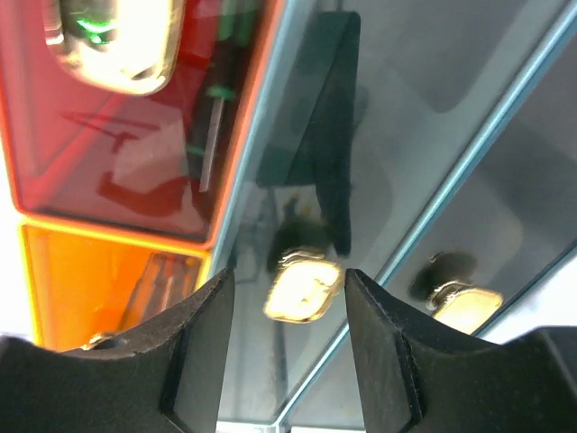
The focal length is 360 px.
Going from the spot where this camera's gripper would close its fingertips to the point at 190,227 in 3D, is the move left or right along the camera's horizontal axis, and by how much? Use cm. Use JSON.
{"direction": "left", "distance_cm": 3.8}

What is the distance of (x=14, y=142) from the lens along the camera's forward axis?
11.5 cm

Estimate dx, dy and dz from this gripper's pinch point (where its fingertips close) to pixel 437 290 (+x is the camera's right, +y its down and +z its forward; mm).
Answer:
(69, 10, 14)

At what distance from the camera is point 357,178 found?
12.6 cm

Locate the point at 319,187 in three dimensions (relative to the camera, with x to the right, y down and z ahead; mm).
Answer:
(10, -11, 128)

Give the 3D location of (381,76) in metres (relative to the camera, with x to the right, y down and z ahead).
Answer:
(0.027, -0.043, 0.107)

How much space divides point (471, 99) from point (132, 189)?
0.397 ft

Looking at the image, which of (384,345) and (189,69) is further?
(189,69)

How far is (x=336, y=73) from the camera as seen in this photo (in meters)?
0.105

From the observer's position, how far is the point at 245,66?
0.105 meters

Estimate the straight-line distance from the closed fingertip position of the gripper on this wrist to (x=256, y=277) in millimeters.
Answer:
14

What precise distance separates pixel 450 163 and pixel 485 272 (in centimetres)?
6.2

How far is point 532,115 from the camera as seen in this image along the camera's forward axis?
0.117 meters

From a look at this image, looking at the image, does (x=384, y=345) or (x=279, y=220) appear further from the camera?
(x=279, y=220)

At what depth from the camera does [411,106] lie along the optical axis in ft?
0.372

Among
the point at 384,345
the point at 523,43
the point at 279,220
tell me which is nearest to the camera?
the point at 384,345

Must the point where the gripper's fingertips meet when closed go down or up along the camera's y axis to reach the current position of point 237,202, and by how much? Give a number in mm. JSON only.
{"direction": "up", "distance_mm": 29}

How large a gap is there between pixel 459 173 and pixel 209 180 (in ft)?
0.299

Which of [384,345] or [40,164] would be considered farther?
[40,164]

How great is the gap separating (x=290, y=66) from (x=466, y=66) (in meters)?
0.054

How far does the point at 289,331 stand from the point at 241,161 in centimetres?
9.9

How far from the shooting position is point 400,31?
10.0cm

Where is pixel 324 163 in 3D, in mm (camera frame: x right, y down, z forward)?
(11, -19, 122)

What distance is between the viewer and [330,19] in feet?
0.318

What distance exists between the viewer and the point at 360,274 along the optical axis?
129 mm

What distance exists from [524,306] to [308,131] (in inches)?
5.48

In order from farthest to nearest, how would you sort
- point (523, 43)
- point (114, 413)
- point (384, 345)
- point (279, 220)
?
1. point (279, 220)
2. point (523, 43)
3. point (384, 345)
4. point (114, 413)
